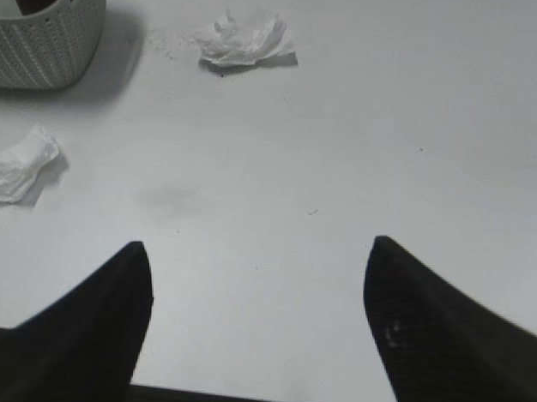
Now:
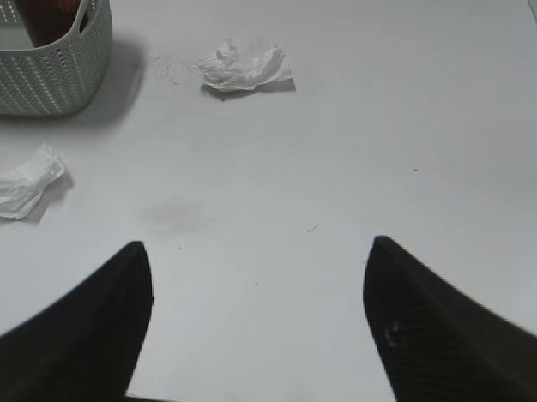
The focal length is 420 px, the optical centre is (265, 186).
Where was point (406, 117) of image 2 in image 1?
[413, 94]
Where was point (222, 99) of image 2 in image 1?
[221, 75]
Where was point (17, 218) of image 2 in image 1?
[11, 202]
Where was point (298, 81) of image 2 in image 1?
[300, 55]
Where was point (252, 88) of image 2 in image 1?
[252, 63]
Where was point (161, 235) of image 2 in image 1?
[161, 218]
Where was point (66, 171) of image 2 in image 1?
[60, 153]
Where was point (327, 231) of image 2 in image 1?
[331, 213]
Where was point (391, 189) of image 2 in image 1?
[397, 169]
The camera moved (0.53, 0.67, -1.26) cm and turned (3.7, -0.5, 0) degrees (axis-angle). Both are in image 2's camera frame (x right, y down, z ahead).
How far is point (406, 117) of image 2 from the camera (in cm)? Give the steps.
Same point in image 1: (413, 94)
Lens distortion: small
Corrected for the turn = (413, 94) rotated by (-3.7, 0.5, 0) degrees = (415, 122)
Shift in x = 415 − 406 = 9 px, too small to triangulate
Depth by eye ≈ 42.7 cm
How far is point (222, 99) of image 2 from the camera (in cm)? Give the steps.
Same point in image 1: (221, 75)
Lens distortion: small
Corrected for the turn = (221, 75) rotated by (-3.7, 0.5, 0) degrees = (225, 104)
Shift in y = 104 − 99 = 5 px, too small to triangulate
Depth by eye ≈ 43.5 cm
